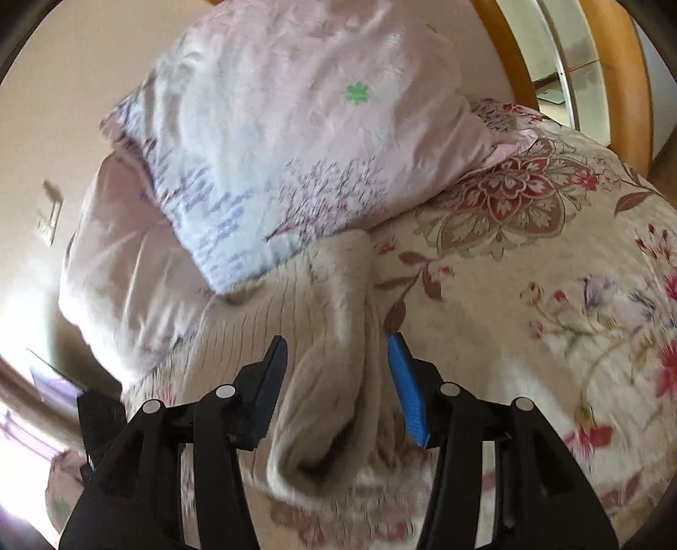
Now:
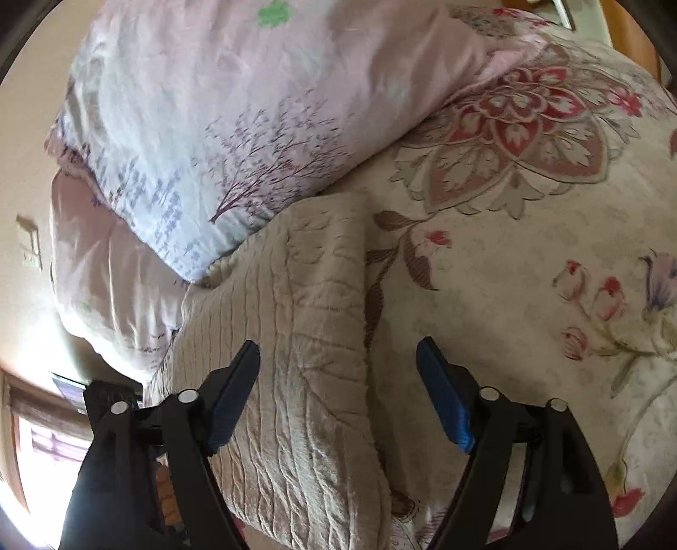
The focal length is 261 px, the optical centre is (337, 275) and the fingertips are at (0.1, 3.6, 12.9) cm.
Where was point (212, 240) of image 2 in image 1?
[259, 255]
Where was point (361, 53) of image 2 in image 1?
[411, 140]
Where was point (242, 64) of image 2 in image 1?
[328, 124]
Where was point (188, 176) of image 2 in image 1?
[258, 197]
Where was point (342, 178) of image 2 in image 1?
[377, 226]
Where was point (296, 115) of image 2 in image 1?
[360, 173]
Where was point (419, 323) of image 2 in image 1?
[432, 323]
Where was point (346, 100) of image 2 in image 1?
[395, 170]
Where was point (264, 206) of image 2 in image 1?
[314, 236]
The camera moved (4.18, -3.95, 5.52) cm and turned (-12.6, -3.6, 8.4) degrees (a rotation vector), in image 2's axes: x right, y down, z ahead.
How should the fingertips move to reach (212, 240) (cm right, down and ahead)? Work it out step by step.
Same point in image 1: (259, 255)
Lens distortion: too large to triangulate
Estimated depth ≈ 22.8 cm
Right of the camera ≈ -12.0 cm
Down from the camera ≈ -3.3 cm
From the fingertips = (right, down, depth) - fingertips = (-12.0, -3.3, 22.8) - (0.1, 3.6, 12.9) = (-12.1, -6.9, 9.9) cm
Would closing now pinch that exact spot? no
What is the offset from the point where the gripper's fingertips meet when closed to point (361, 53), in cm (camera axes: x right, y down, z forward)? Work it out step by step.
Same point in image 1: (411, 140)
Lens distortion: too large to triangulate
Estimated depth ≈ 11.3 cm
Right of the camera ≈ 1.4 cm
Down from the camera ≈ -13.2 cm
From the fingertips = (right, down, depth) - fingertips = (1.4, -13.2, 11.3) - (0.1, 3.6, 12.9) = (1.3, -16.8, -1.6) cm
Would closing now pinch that exact spot? no
